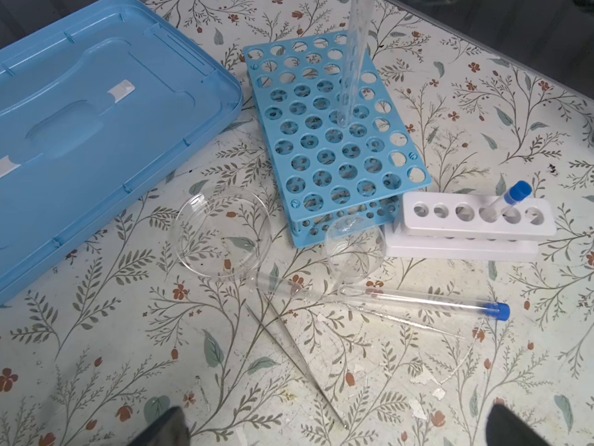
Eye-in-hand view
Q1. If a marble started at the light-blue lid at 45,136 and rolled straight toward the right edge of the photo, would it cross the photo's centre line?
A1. Yes.

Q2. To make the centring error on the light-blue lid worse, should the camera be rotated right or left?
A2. Right.

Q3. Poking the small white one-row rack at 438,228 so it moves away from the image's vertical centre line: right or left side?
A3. Left.

